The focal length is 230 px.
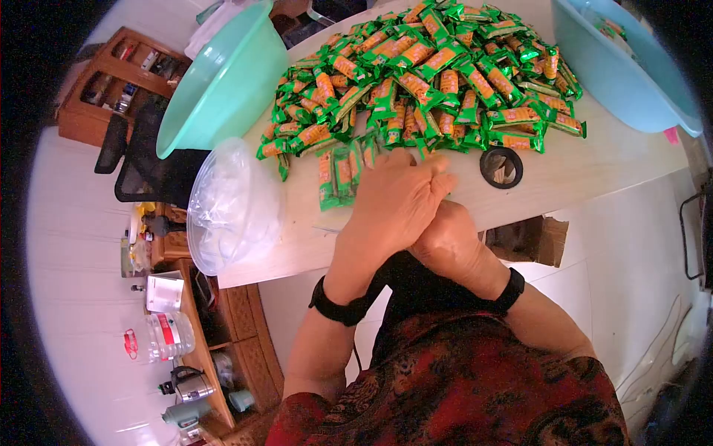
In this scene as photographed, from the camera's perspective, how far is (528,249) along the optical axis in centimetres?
60.3

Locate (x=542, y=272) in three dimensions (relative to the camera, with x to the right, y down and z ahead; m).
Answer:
(0.661, 0.142, 0.705)

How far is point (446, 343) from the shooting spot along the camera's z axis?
11.58 inches

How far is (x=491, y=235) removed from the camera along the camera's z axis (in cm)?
73.9

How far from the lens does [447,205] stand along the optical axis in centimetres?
24.0

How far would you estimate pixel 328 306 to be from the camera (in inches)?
8.42

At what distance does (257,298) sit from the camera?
1264 mm

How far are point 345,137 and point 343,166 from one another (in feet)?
0.170

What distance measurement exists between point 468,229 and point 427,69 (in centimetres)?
20.5

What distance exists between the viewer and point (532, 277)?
0.723m

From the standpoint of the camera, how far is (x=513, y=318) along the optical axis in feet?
0.760

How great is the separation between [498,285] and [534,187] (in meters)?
0.137

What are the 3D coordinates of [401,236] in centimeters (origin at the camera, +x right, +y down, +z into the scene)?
(2.4, 0.0, 19.4)

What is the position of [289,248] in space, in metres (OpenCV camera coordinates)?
(-0.142, 0.021, 0.367)

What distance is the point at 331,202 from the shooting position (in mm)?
301
